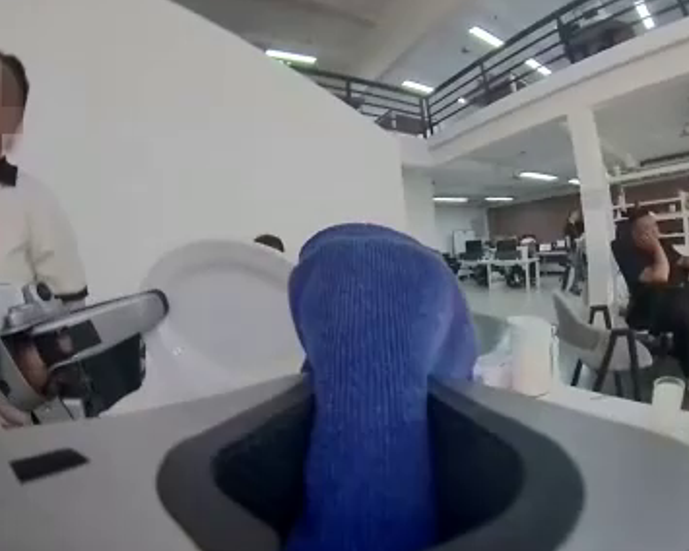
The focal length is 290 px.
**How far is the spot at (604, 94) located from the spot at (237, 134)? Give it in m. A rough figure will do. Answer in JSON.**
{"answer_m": 3.3}

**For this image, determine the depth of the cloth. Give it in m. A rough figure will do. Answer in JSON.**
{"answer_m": 0.1}

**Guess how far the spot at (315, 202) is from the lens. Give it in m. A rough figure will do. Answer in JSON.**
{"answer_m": 2.0}

